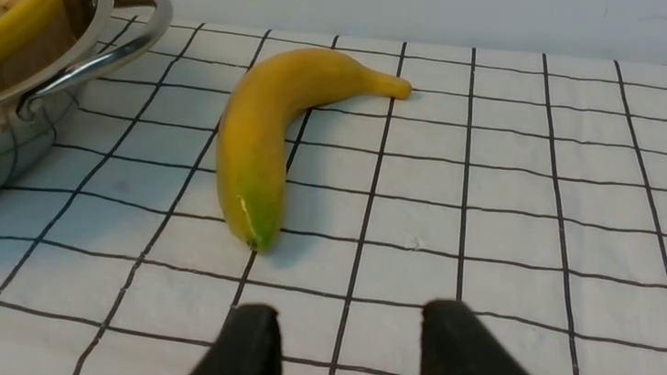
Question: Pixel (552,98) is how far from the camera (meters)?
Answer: ~0.521 meters

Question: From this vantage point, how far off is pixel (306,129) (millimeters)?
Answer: ~478 millimeters

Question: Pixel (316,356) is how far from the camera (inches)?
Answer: ~13.3 inches

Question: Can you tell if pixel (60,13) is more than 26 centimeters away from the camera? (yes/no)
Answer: Yes

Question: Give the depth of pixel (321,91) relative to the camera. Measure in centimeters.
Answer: ~48.8 centimeters

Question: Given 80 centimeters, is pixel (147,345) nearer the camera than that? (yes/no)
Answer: Yes

